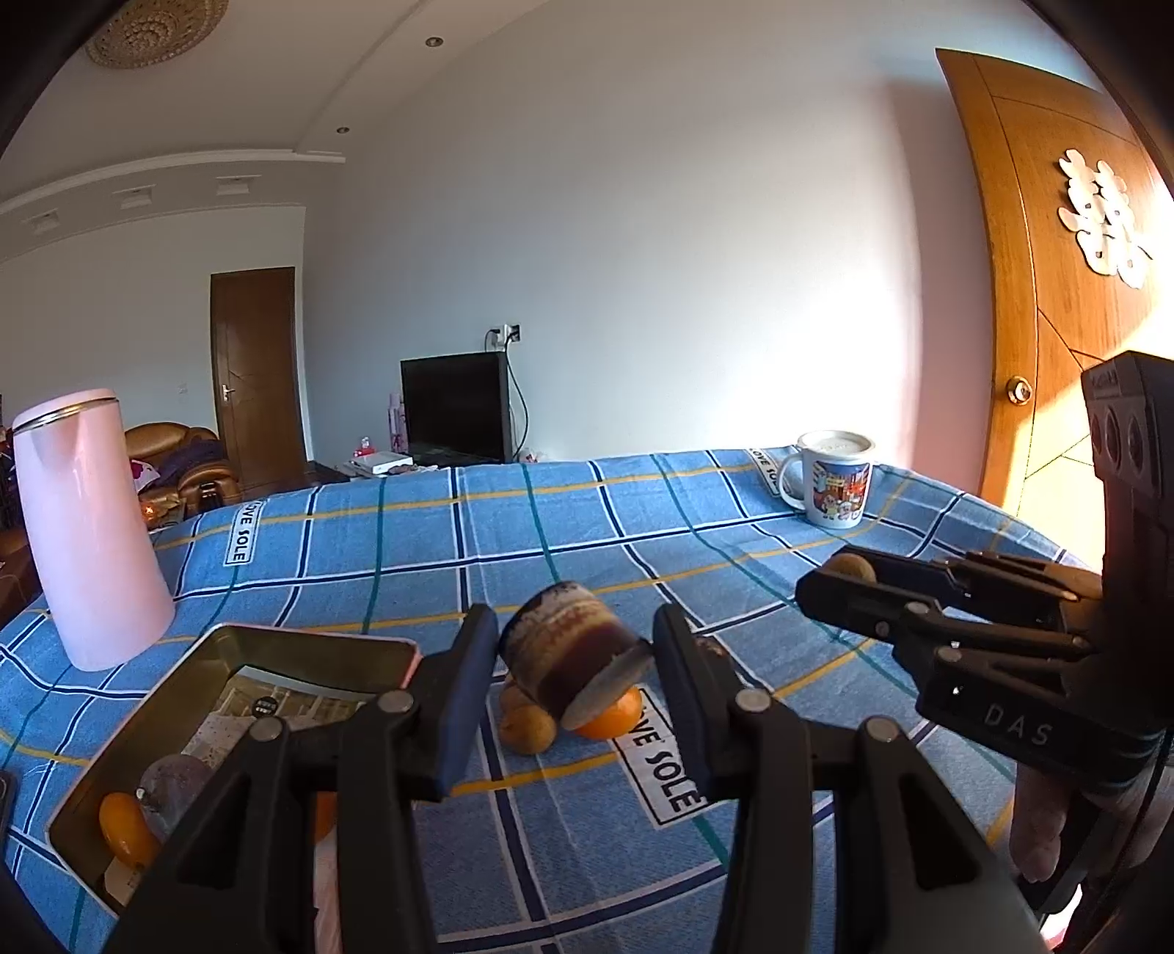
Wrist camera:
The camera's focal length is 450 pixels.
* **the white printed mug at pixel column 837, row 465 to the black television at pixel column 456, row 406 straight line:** 166.1 centimetres
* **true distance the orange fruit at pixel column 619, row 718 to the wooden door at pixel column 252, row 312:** 461.7 centimetres
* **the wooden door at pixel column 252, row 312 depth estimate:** 312.9 centimetres
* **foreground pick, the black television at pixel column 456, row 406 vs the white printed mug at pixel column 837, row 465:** the white printed mug
